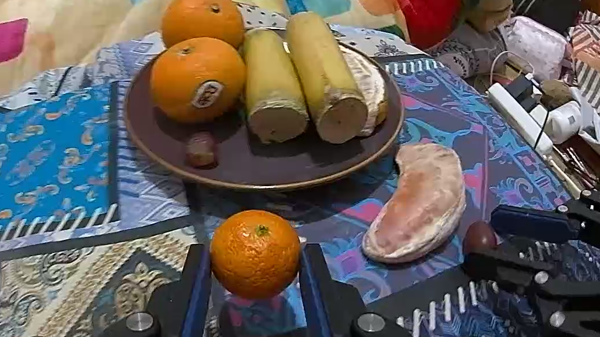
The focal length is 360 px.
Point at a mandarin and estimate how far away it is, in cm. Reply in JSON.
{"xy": [254, 247], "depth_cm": 11.4}
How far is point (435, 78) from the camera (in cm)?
29.8
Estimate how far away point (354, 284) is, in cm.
16.3
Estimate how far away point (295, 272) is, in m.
0.119
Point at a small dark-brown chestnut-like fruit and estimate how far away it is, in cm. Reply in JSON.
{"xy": [479, 237], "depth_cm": 16.7}
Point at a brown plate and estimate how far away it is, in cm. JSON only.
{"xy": [305, 161], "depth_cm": 20.9}
